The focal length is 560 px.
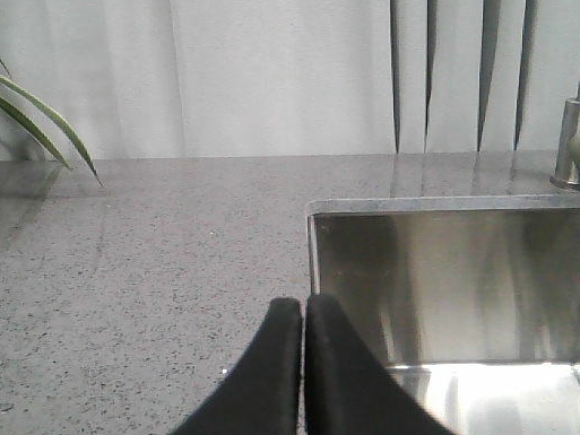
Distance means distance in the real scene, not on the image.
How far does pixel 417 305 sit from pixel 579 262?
173 mm

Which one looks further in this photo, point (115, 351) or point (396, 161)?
point (396, 161)

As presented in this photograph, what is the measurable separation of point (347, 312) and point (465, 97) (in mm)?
309

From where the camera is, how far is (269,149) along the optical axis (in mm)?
726

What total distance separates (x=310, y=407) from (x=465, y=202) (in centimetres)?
51.1

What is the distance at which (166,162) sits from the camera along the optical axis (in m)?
0.712

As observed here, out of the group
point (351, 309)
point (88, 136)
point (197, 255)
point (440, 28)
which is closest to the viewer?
point (197, 255)

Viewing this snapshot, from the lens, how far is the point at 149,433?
0.271 m

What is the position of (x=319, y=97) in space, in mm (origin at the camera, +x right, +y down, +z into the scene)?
(37, -152, 701)

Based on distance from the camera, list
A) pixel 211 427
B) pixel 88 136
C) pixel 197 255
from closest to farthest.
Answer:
pixel 211 427 → pixel 197 255 → pixel 88 136

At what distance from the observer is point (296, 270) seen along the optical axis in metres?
0.425

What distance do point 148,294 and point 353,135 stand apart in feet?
1.317

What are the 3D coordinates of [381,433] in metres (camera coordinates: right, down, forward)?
(0.011, 0.026, 0.069)

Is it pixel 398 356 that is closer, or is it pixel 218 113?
pixel 398 356

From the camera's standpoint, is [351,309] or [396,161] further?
[396,161]

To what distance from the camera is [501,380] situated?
0.606 meters

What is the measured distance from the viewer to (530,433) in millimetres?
540

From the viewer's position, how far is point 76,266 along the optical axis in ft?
1.452

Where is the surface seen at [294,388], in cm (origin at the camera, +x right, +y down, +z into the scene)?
(0.1, 2.5, 8.4)

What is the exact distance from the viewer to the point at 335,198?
1.883ft

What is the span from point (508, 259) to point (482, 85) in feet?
0.762

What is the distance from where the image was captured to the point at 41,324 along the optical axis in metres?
0.364

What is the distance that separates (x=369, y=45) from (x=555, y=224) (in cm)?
29.8
